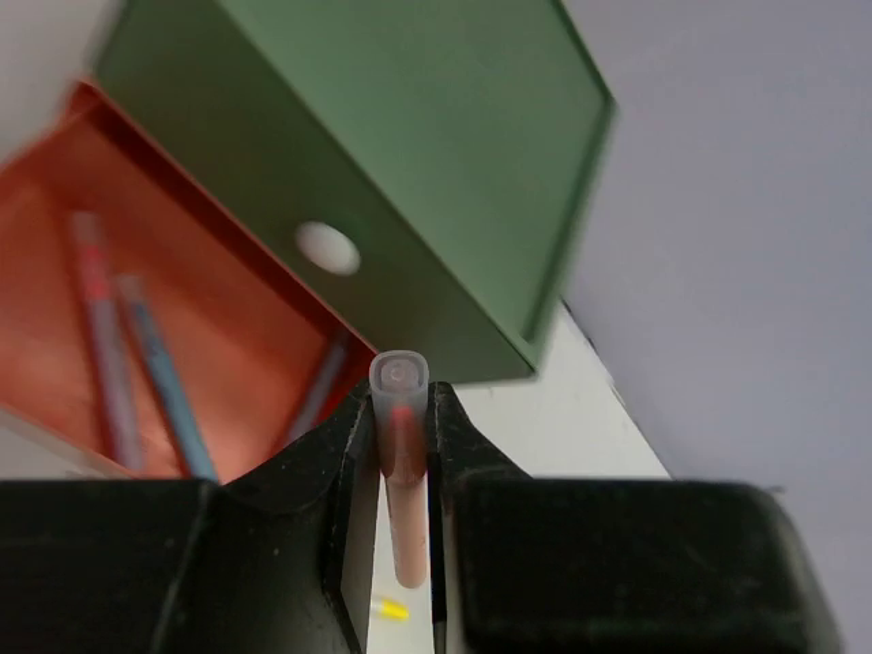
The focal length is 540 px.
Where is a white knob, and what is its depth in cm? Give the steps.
Pixel: (324, 245)
Edges: (298, 230), (358, 266)
Span in the image = √((358 − 298)² + (266 − 230)²) = 70 px
Physical span ≈ 2.6 cm
Distance from the camera = focal length × physical span / span in the image = 540 × 2.6 / 70 = 20.1 cm
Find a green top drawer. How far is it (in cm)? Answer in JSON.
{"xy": [433, 130], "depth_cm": 19.6}
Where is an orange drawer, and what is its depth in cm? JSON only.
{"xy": [247, 333], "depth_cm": 28.5}
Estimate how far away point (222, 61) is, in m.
0.151
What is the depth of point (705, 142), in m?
0.477
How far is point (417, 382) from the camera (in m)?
0.117
